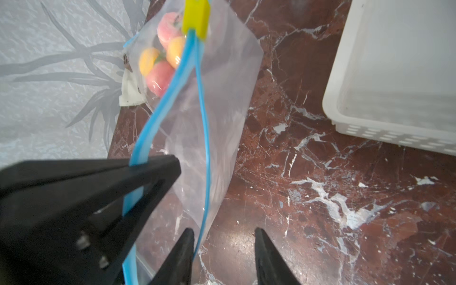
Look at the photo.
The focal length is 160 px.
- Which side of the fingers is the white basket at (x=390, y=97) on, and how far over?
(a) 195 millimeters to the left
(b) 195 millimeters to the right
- b
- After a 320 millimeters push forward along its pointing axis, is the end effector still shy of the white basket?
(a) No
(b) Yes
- a
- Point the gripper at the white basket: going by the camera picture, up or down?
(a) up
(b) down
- a
